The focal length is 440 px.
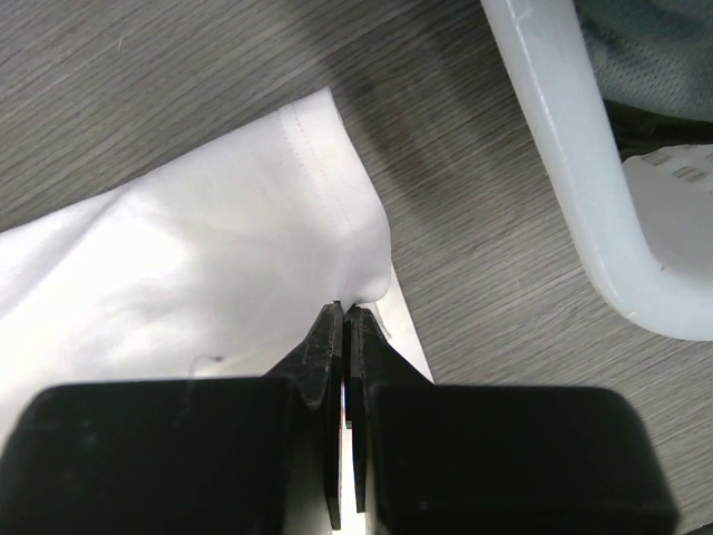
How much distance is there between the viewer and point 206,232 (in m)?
0.18

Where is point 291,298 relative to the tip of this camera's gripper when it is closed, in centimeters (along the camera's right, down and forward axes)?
(-2.6, -0.4, 4.2)

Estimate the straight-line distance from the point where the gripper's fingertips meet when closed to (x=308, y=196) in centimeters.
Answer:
5.9

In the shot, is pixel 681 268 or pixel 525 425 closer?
pixel 525 425

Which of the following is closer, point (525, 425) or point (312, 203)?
point (525, 425)

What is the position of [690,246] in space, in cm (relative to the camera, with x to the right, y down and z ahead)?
(8.3, -0.5, 10.8)

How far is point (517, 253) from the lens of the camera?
19.3 centimetres

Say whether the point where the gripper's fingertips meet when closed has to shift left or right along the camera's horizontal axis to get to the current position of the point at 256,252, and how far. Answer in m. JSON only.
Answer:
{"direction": "left", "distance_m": 0.041}

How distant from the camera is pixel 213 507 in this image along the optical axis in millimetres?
29

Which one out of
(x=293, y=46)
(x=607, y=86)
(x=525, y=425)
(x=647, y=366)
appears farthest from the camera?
(x=647, y=366)

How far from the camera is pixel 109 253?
18.6cm

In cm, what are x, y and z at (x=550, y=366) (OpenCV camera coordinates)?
(9.0, 4.6, 20.3)

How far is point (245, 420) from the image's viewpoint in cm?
3.3

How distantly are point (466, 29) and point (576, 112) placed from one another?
0.12 meters

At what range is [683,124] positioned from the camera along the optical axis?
0.12 metres

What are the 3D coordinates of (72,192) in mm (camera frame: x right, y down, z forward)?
(-125, -33, 189)

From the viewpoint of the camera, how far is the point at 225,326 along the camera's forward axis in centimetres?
19.4

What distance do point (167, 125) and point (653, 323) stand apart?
18.5cm

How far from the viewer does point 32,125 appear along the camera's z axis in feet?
0.60

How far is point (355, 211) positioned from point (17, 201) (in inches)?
5.88

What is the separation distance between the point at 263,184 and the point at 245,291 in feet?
0.15

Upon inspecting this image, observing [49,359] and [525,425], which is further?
[49,359]

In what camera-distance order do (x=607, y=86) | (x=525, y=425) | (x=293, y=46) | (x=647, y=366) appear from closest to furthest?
(x=525, y=425) → (x=607, y=86) → (x=293, y=46) → (x=647, y=366)

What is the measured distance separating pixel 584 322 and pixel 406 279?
0.09 m

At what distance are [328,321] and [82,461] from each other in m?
0.10

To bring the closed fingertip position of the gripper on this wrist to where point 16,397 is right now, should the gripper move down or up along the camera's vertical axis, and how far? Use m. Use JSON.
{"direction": "down", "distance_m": 0.042}

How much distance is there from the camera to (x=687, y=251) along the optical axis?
0.11m
